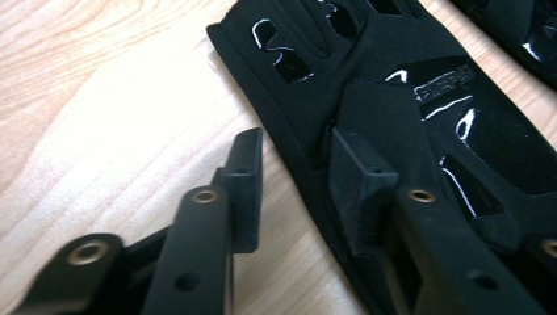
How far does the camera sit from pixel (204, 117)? about 0.12 m
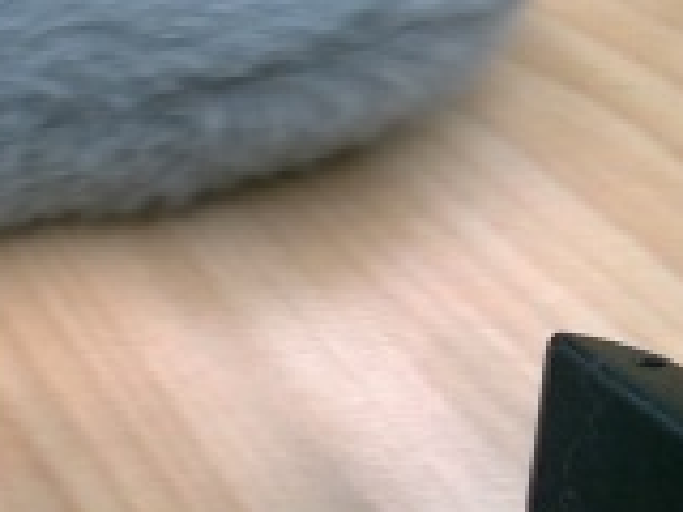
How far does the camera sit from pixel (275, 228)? about 0.15 m
